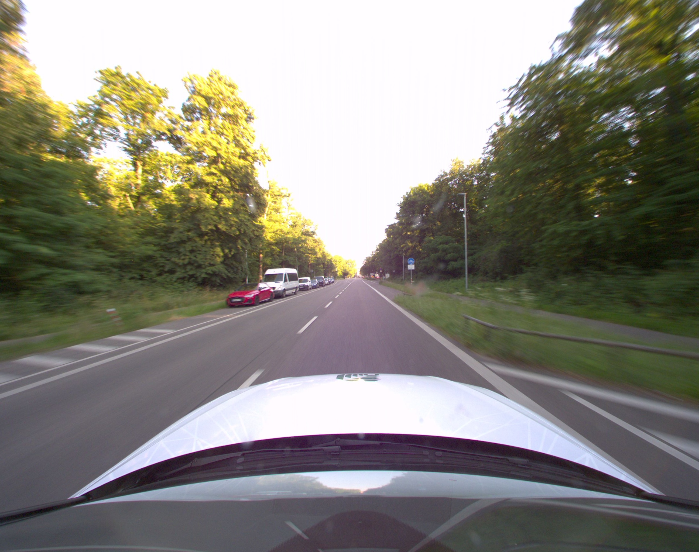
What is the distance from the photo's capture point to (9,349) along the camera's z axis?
6.82 metres

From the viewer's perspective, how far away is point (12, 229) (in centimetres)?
1099

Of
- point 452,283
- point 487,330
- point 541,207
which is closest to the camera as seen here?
point 487,330

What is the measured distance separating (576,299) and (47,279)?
2358cm

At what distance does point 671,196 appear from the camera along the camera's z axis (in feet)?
31.3

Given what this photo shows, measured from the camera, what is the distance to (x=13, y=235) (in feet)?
34.8

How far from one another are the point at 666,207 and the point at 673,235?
6.39 feet

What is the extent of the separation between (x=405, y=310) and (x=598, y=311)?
6904 mm

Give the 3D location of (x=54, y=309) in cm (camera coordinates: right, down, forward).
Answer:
(-1347, 156, 1175)

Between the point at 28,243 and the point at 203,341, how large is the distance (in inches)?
449

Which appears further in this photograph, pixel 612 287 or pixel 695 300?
pixel 612 287

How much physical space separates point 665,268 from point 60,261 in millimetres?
28662

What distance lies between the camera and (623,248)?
12.0 meters

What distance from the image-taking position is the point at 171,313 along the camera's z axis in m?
12.3

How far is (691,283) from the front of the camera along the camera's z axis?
26.4ft

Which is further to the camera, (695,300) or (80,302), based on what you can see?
(80,302)

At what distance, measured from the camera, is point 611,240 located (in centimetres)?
1284

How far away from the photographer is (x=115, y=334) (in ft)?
27.7

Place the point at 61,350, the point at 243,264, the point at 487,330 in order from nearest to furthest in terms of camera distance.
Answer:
the point at 487,330 → the point at 61,350 → the point at 243,264

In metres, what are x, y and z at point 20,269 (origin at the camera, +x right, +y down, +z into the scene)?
(-17.70, -0.24, 13.87)

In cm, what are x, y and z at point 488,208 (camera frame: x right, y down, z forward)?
(849, -412, 1655)

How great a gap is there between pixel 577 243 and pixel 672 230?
3100 millimetres
